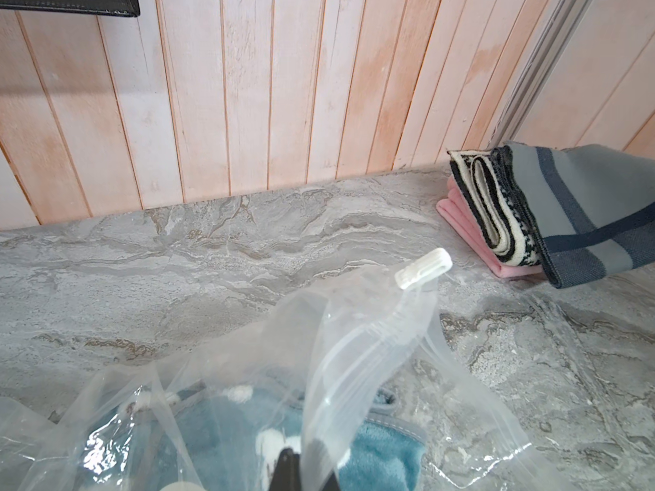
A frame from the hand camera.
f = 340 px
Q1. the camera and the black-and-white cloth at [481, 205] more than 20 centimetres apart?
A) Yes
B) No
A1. A) Yes

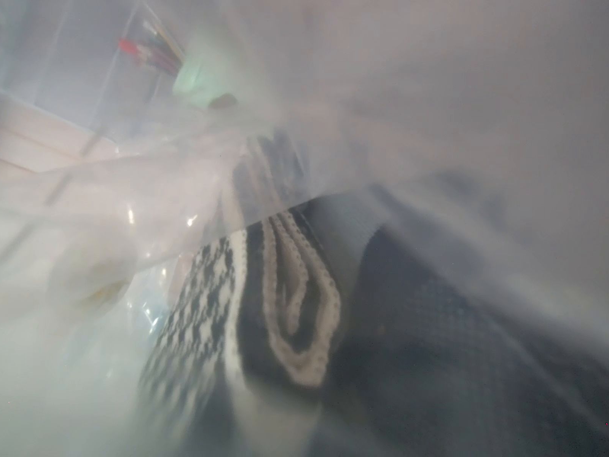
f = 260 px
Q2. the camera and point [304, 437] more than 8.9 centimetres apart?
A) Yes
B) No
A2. B) No

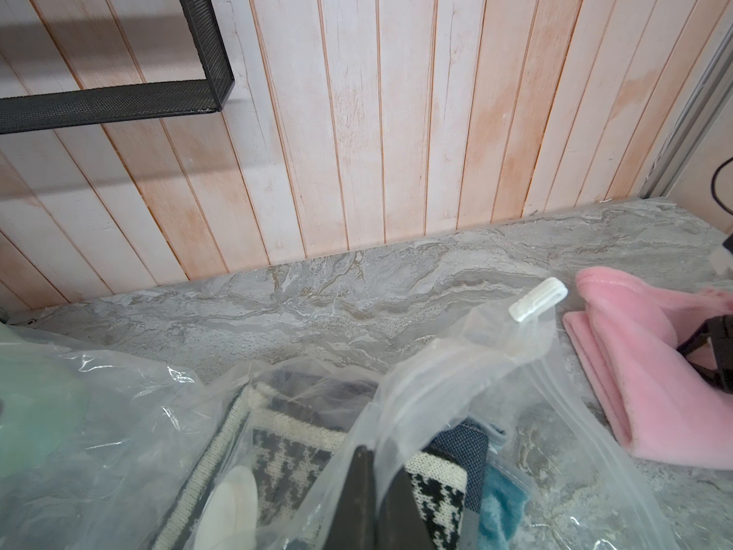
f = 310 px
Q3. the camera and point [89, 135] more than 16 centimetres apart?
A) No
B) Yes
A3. B) Yes

